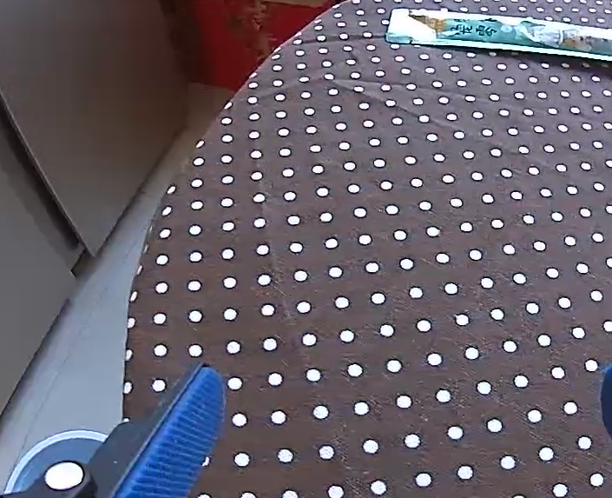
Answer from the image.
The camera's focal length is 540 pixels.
[request] distance from camera to the spot at (302, 322)?
[a] 7.8 centimetres
[b] 16.8 centimetres
[reply] b
[request] distance from camera to the spot at (380, 45)?
[a] 25.4 centimetres
[b] 45.3 centimetres
[c] 14.3 centimetres
[reply] a
[request] distance from camera to the spot at (306, 306)?
[a] 17.2 centimetres
[b] 36.1 centimetres
[c] 75.8 centimetres
[reply] a
[request] distance from camera to the spot at (191, 123)?
[a] 131.8 centimetres
[b] 61.7 centimetres
[reply] a
[request] distance from camera to the spot at (505, 393)?
[a] 4.0 centimetres
[b] 9.5 centimetres
[c] 6.2 centimetres
[d] 14.6 centimetres
[reply] d
[request] distance from camera to the spot at (33, 404)?
[a] 42.7 centimetres
[b] 418.2 centimetres
[c] 91.4 centimetres
[d] 195.5 centimetres
[reply] c
